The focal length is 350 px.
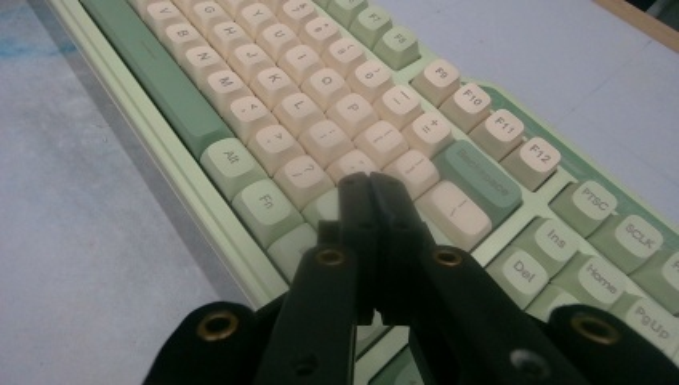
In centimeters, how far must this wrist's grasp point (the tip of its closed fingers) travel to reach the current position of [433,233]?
3.2

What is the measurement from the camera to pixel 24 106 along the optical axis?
0.163 meters

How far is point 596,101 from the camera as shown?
0.775ft

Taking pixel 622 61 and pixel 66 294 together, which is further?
pixel 622 61

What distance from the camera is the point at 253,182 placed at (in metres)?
0.131

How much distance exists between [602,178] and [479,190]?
0.065 m

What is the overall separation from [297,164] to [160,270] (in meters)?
0.067

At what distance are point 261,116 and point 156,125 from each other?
0.044 meters

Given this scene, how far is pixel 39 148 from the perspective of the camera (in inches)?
6.03

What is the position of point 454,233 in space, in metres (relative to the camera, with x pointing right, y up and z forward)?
(0.043, -0.015, 0.130)

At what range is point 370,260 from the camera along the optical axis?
0.256ft

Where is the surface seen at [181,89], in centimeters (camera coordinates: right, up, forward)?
(-6.7, 4.4, 14.7)

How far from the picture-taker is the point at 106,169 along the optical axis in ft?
0.503

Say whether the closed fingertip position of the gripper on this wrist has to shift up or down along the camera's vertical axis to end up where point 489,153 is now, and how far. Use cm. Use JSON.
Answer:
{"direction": "up", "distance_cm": 2.4}

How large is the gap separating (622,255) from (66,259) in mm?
211

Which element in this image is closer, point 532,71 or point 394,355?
point 394,355

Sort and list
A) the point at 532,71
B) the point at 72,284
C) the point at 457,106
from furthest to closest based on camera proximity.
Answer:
the point at 532,71, the point at 457,106, the point at 72,284

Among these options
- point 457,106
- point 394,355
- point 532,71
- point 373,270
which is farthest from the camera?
point 532,71

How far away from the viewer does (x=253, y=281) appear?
0.119 meters

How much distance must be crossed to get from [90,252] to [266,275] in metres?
0.073

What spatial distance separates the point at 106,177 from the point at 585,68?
1.030 ft

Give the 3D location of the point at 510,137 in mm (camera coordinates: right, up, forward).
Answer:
(73, 23, 148)

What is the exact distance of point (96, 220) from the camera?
0.461ft

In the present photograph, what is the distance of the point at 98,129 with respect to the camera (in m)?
0.163

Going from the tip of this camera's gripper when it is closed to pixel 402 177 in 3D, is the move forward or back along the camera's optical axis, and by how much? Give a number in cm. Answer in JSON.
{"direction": "forward", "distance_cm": 2.6}

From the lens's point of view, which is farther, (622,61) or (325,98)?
(622,61)

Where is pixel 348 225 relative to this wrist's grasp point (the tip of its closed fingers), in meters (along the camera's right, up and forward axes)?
(-0.007, -0.001, -0.033)
